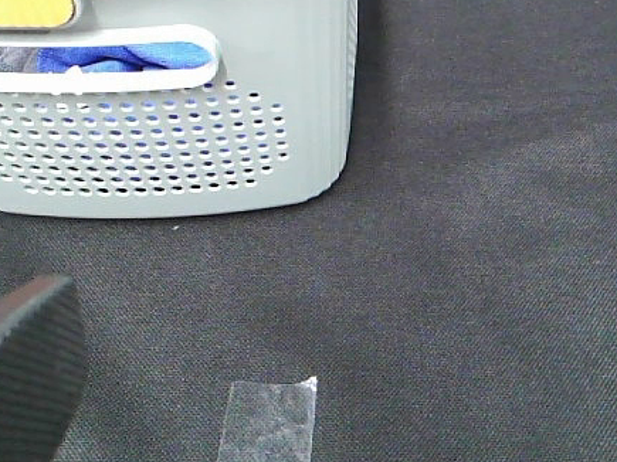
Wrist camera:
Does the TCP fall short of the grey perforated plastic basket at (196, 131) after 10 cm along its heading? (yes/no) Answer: Yes
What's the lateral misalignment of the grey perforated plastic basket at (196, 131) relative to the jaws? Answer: 3 in to the left
